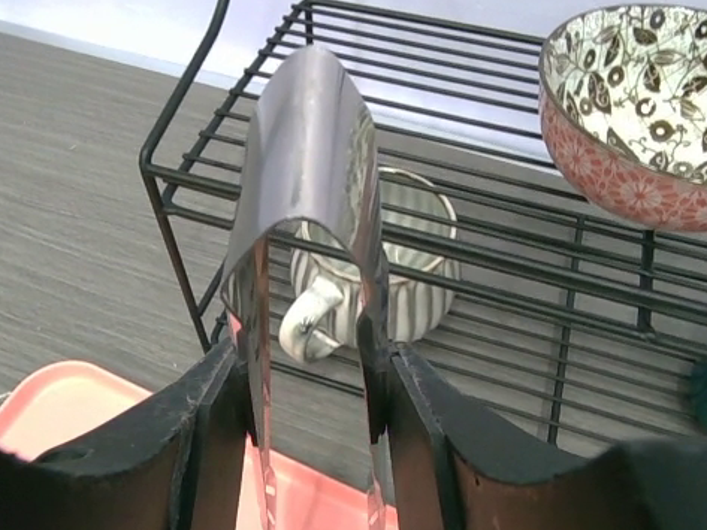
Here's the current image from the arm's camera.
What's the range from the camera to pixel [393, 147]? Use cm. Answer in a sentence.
Looking through the camera, pixel [393, 147] is about 49.0cm away.
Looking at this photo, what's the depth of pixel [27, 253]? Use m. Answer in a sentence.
Pixel [27, 253] has a depth from the camera of 0.418m.
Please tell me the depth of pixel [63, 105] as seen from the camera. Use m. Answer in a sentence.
Pixel [63, 105] has a depth from the camera of 0.521m.
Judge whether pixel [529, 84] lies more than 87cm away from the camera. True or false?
false
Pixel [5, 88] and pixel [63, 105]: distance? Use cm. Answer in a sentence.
A straight line from pixel [5, 88] to pixel [63, 105] would be 6.6cm long.
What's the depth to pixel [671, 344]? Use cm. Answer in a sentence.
The distance between the lens and pixel [671, 344] is 22.9cm.
